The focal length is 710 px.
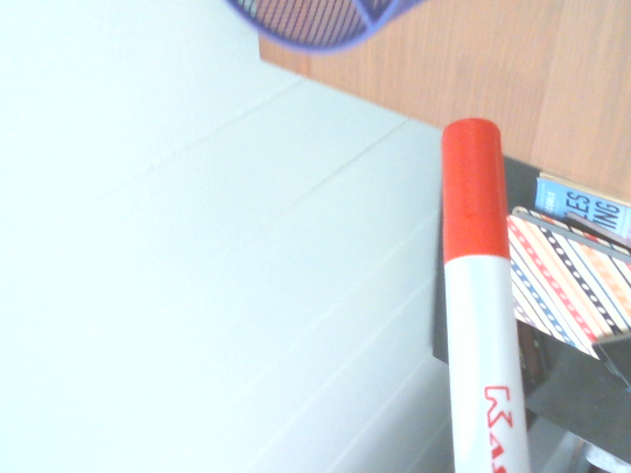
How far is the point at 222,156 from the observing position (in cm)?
49.7

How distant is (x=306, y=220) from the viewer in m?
0.622

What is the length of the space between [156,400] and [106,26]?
1.009 feet

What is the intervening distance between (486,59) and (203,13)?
0.182 meters

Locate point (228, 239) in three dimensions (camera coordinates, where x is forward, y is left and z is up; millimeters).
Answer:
(546, 67, -2)

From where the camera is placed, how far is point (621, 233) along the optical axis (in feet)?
2.057

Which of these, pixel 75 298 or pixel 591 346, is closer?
pixel 75 298

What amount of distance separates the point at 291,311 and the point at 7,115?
0.364 metres

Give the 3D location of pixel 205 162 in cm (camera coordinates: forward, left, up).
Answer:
(48.7, 7.5, 5.1)

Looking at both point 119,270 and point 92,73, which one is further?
point 119,270

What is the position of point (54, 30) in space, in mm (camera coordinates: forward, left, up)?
(360, 131, 104)

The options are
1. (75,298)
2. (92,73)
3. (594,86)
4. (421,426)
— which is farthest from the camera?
(421,426)

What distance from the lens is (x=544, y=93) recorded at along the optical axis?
32.4 cm

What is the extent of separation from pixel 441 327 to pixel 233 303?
45.7cm

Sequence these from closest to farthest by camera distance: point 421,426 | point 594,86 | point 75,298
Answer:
point 594,86 → point 75,298 → point 421,426

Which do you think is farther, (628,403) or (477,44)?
(628,403)

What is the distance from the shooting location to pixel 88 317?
468mm

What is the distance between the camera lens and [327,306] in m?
0.729

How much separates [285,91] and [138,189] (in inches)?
5.31

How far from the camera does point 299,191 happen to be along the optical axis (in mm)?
591

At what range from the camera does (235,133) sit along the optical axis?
1.630 ft

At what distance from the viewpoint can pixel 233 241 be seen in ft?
1.814

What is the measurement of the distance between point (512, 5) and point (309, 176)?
299 mm
